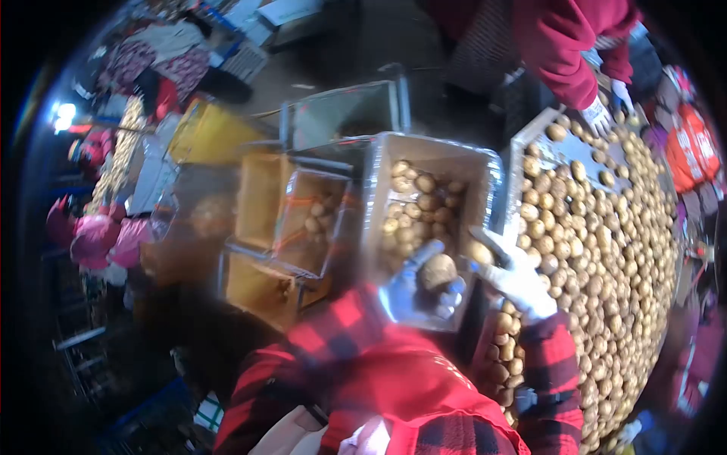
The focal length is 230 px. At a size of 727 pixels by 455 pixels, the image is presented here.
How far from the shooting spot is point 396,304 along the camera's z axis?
1.152ft

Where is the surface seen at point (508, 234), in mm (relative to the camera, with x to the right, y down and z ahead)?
(265, -37, 424)

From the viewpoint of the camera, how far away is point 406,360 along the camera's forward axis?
333mm

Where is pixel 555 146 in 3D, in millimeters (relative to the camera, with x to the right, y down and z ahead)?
(453, -272, 423)

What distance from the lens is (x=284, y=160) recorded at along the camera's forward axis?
1.864ft

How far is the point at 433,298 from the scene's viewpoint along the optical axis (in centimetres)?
30.8

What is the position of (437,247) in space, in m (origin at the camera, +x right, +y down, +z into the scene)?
(0.082, -0.008, 0.320)

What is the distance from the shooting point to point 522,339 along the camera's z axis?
296 mm

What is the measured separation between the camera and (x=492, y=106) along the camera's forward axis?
92.1 centimetres

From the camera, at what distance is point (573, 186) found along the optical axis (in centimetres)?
39.2

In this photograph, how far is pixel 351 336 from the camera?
1.096 ft

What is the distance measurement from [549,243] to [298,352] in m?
0.540

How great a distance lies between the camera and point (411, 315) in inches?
13.83

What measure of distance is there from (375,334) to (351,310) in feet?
0.167
